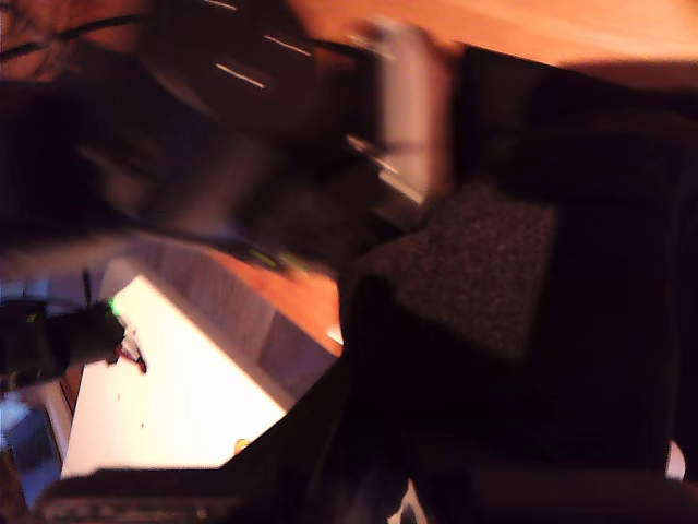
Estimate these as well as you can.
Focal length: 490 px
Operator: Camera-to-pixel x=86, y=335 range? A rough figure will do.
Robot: 529 mm
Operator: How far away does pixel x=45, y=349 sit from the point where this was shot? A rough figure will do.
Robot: 491 mm
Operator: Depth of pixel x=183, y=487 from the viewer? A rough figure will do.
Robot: 55 mm
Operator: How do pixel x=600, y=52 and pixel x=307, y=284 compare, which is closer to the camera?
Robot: Pixel x=600, y=52
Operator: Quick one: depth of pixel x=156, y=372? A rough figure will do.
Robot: 541 mm
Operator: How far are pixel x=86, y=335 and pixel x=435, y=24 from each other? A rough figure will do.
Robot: 459 mm
